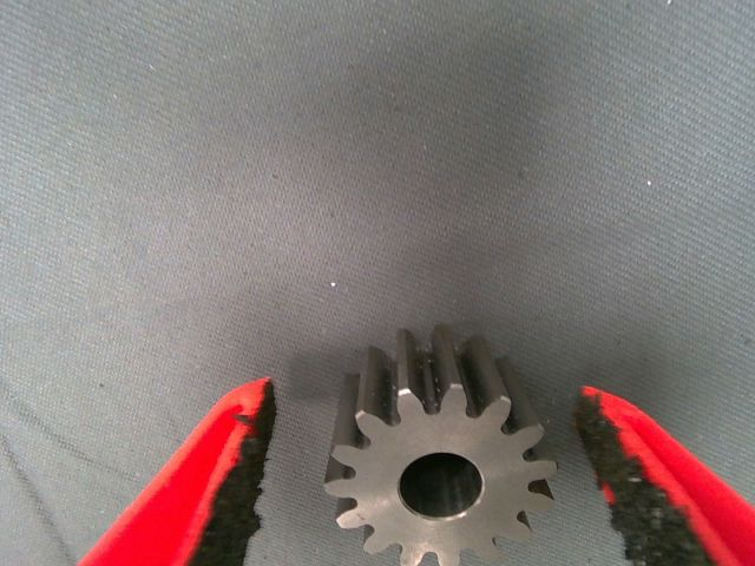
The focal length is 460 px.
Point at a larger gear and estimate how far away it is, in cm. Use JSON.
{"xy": [439, 466], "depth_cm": 8.9}
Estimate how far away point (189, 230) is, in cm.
9.5
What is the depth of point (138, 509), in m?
0.06
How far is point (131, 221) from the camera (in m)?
0.09
